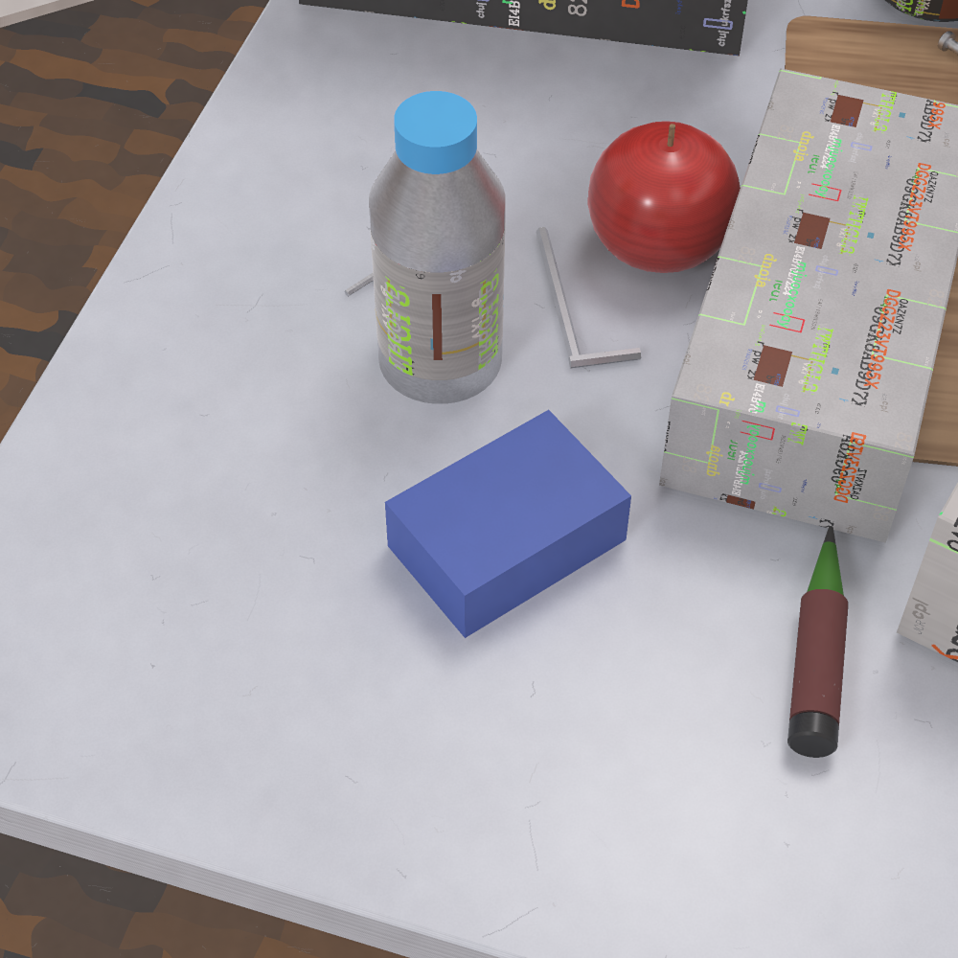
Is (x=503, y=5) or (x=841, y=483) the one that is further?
(x=503, y=5)

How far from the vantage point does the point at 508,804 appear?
618 mm

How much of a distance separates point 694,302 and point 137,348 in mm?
237

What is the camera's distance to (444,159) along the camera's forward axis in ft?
2.08

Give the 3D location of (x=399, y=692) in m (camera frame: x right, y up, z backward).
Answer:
(-0.029, -0.077, -0.645)

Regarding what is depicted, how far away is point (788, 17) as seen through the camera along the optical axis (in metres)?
0.88

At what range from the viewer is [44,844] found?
24.97 inches

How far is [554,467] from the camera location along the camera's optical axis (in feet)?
2.20

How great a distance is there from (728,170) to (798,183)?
0.03 metres

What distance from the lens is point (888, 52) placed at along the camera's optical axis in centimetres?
85.8

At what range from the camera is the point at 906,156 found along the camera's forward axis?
731 millimetres

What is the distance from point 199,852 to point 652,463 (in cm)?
23.6

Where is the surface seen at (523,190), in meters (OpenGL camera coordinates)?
(0.020, 0.131, -0.802)

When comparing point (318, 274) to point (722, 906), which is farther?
point (318, 274)

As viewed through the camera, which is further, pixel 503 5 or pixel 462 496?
pixel 503 5

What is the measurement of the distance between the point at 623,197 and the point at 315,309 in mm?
139

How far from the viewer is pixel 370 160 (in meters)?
0.81
